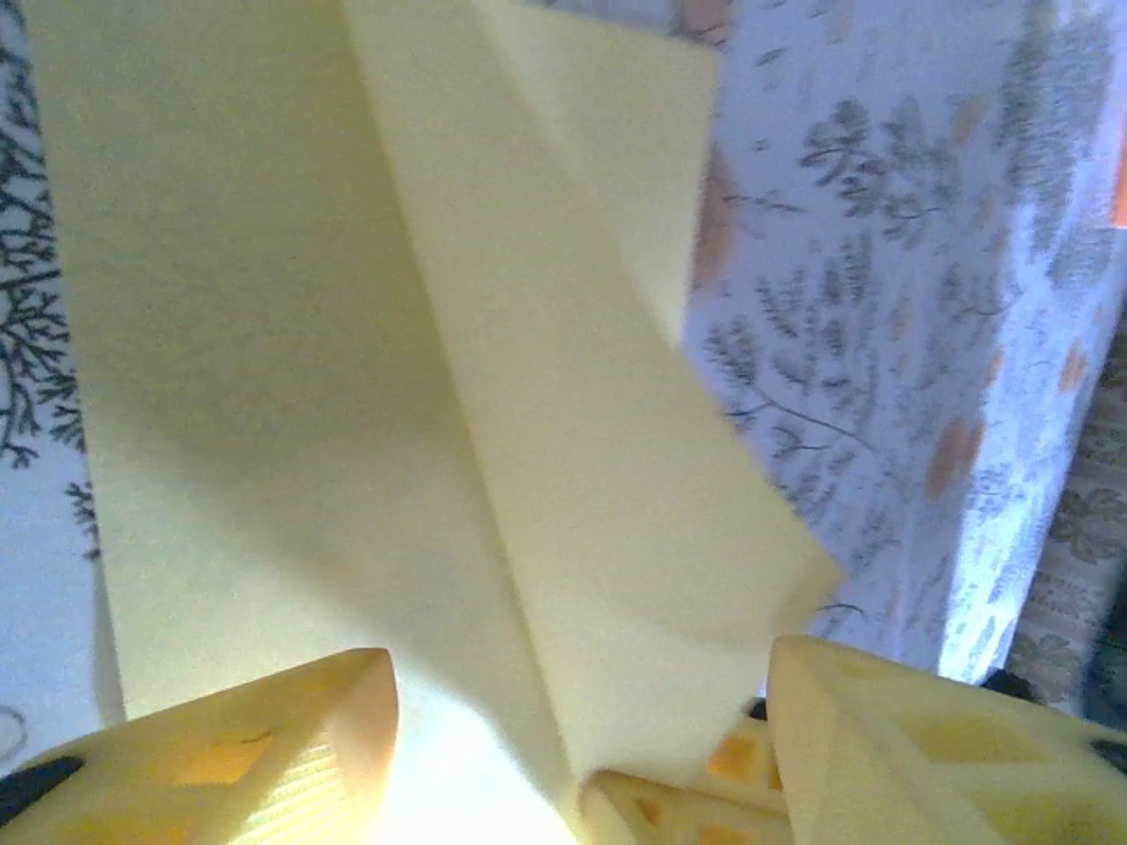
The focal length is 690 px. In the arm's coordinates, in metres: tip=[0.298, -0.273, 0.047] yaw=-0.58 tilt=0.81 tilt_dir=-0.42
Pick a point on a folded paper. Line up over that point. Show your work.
Folded paper: at (530, 388)
Where the gripper would land: (451, 591)
Error right in the image ≈ 0.014 m
Error up in the image ≈ 0.033 m
Image right, in the arm's axes = (cos(yaw), sin(yaw)) = (cos(-0.58), sin(-0.58)) = (0.836, -0.548)
Image up, in the arm's axes = (-sin(yaw), cos(yaw)) = (0.548, 0.836)
Move = error right · image right + error up · image up = 0.014 · (0.836, -0.548) + 0.033 · (0.548, 0.836) = (0.030, 0.020) m
Target = tip + move = (0.298, -0.273) + (0.030, 0.020) = (0.328, -0.253) m
Distance to move = √(0.030² + 0.020²) = 0.036 m
Lined up before moving (within 0.02 m)? 0.036 ≥ 0.02, so no
